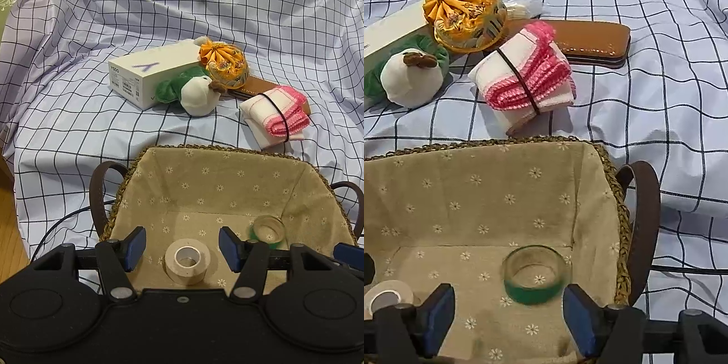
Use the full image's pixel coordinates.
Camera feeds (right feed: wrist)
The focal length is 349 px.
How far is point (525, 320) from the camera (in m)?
0.24
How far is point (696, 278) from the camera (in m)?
0.24
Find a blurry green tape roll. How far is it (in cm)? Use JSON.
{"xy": [536, 274], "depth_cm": 26.4}
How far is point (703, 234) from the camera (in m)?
0.26
